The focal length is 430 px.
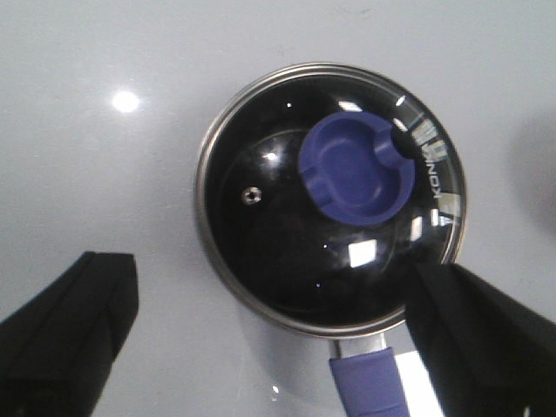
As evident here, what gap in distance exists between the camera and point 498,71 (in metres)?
0.399

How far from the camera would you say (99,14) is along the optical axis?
0.365 meters

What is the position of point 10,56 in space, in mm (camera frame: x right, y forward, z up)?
(-218, 348, 124)

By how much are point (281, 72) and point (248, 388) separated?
22.2cm

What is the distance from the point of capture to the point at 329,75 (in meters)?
0.276

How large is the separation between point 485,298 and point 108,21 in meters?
0.376

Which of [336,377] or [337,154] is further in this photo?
[336,377]

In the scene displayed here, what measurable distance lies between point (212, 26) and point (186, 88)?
0.064m

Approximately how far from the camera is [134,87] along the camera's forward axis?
1.164ft

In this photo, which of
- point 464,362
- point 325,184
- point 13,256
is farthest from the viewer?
point 13,256

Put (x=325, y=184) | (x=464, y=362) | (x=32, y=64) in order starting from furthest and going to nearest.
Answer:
1. (x=32, y=64)
2. (x=325, y=184)
3. (x=464, y=362)

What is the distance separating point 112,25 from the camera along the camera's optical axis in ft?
1.196

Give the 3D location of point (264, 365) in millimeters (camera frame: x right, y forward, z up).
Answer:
(-10, 321, -115)

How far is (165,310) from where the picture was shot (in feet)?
1.054

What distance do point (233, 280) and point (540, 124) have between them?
0.323 metres

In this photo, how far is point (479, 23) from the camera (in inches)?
16.12

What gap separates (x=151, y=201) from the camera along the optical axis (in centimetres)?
33.7

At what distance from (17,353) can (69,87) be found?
31.8 cm

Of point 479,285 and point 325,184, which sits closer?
point 479,285

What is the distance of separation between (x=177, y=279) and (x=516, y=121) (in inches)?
12.80

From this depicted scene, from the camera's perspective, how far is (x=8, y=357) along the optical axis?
0.081 metres

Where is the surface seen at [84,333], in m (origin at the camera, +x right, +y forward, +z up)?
(-0.038, 0.087, -0.025)

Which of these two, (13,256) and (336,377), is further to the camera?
(13,256)
